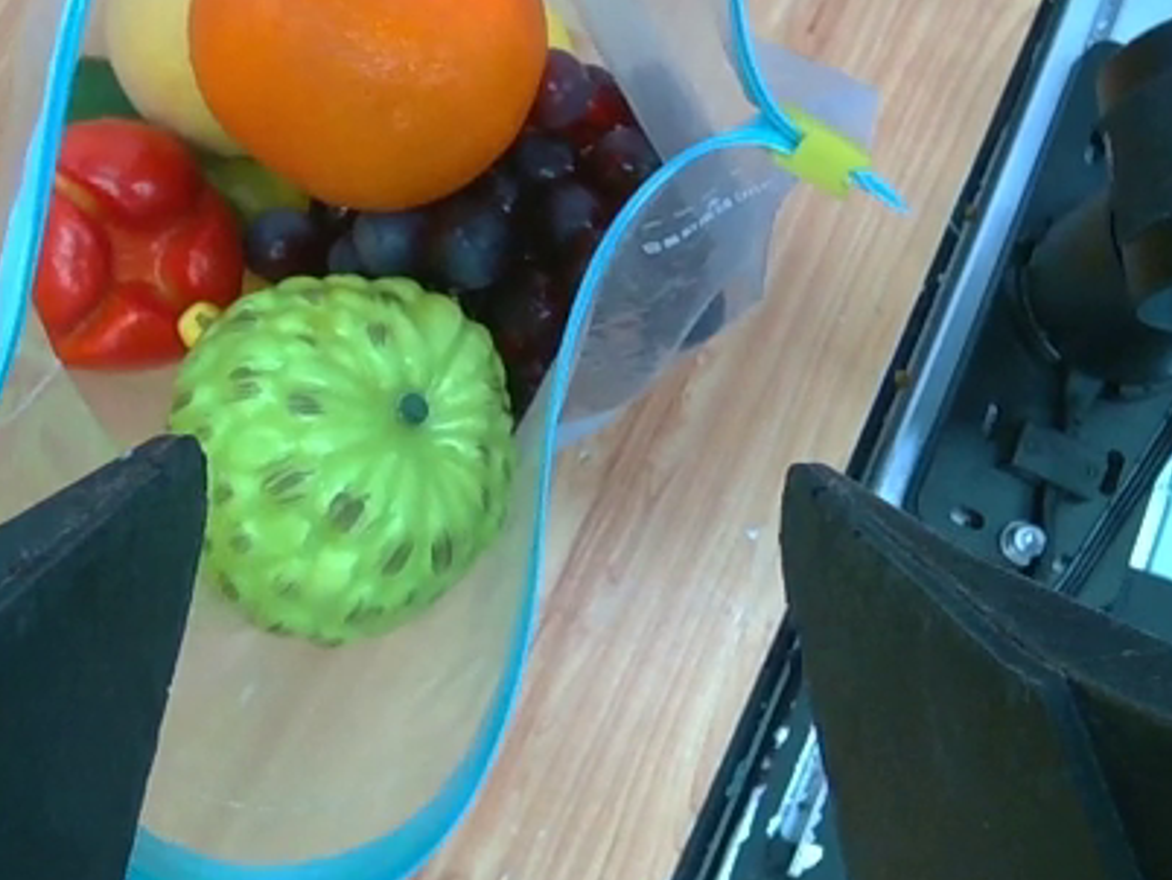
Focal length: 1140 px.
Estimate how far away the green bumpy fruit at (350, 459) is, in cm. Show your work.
Real size ≈ 7.3 cm
Edges: (309, 277), (388, 627)
Size in pixels = sqrt((388 - 309)^2 + (627 - 277)^2) = 359 px
Distance = focal length * real size / size in pixels = 1140 * 7.3 / 359 = 23.2 cm
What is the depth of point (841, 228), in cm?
39.7
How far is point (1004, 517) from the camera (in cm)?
36.3
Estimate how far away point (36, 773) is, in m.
0.097
